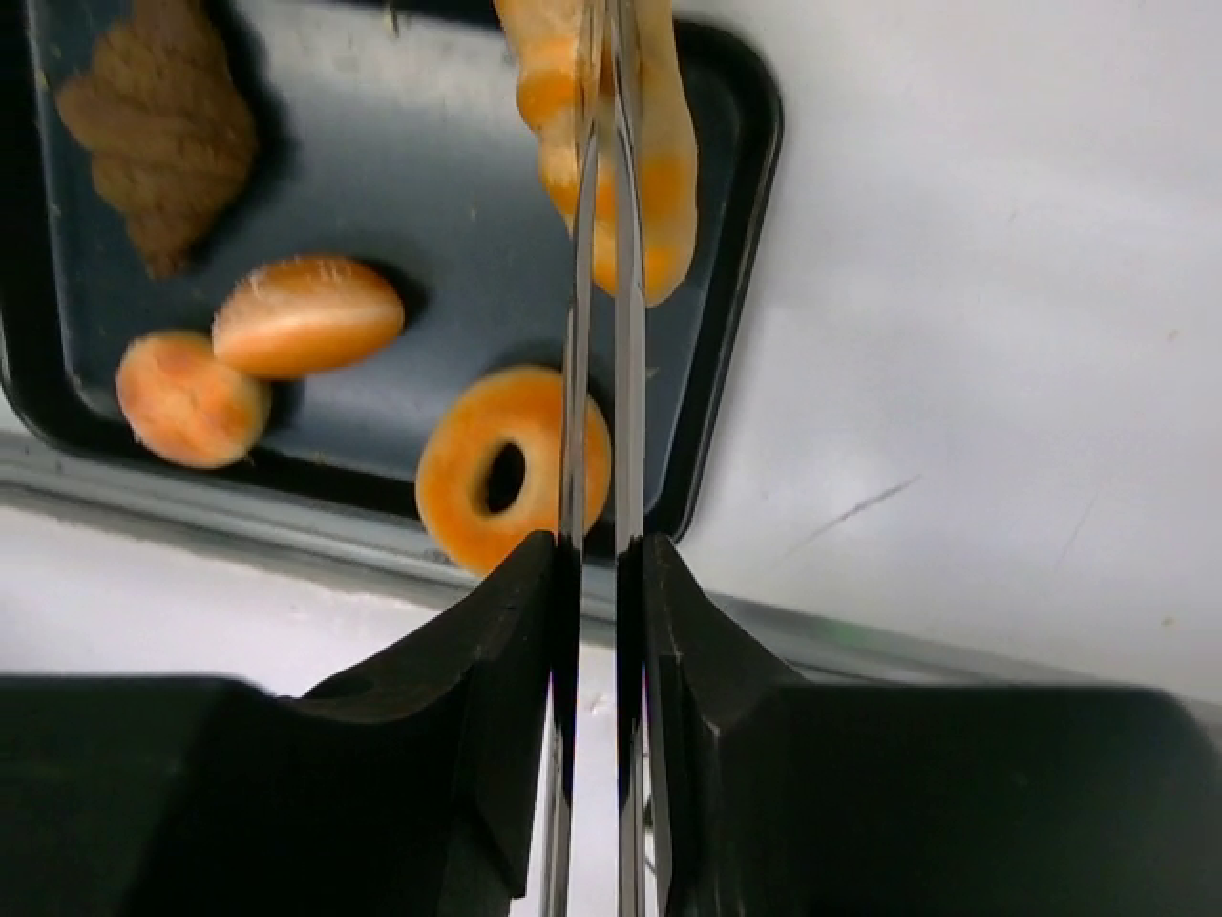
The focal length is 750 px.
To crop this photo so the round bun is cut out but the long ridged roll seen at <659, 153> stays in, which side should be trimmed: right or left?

Left.

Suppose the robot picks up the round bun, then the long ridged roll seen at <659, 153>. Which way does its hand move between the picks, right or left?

Right.

